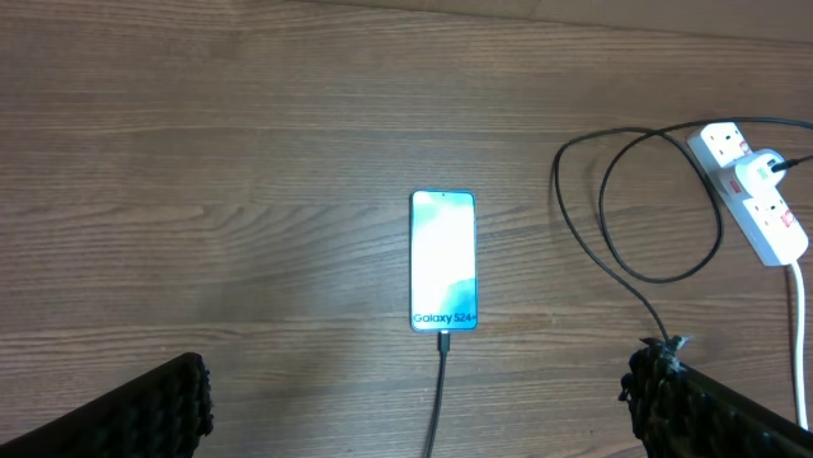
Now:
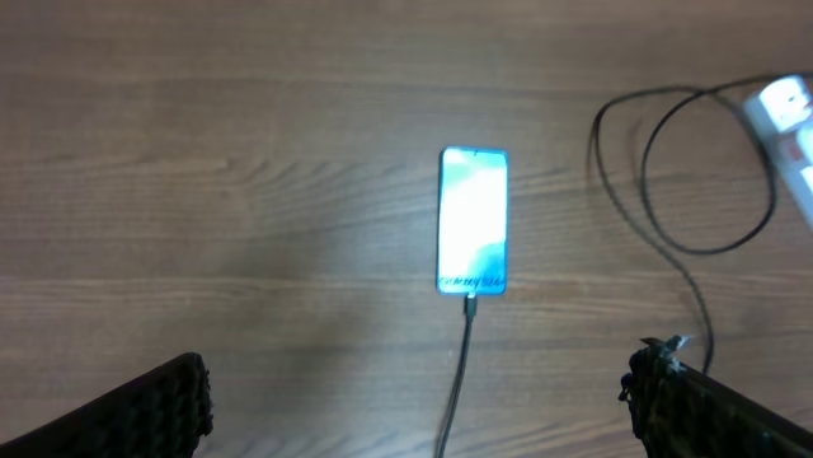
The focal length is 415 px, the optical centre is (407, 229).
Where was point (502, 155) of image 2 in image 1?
[469, 195]
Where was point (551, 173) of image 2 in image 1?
[516, 210]
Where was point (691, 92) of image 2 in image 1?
[642, 132]
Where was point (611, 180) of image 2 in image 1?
[572, 215]
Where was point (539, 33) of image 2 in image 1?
[499, 81]
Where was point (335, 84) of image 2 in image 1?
[308, 132]
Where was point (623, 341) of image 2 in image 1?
[591, 369]
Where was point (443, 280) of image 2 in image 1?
[417, 317]
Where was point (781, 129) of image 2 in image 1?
[723, 164]
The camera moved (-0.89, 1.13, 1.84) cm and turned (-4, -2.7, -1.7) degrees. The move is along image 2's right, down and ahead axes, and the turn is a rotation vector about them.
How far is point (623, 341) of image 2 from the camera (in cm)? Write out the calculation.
In image 1: (591, 369)
Lens distortion: small
Corrected for the turn = (591, 369) rotated by (4, 2.7, 1.7) degrees = (607, 346)
Shift in x = 607 − 623 = -16 px
Pixels from centre = 607 − 407 = 200 px
Depth = (focal length × move right − pixels from centre × move ahead) ÷ shift = (415 × (-0.89) − 200 × 1.84) ÷ (-16) = (-369.35 − 368) ÷ (-16) = -737.35 ÷ (-16) = 46.1 cm
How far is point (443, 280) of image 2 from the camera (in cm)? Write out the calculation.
In image 1: (417, 317)
Lens distortion: small
Corrected for the turn = (417, 317) rotated by (4, 2.7, 1.7) degrees = (434, 288)
Shift in x = 434 − 443 = -9 px, too small to triangulate
Depth ≈ 44.0 cm
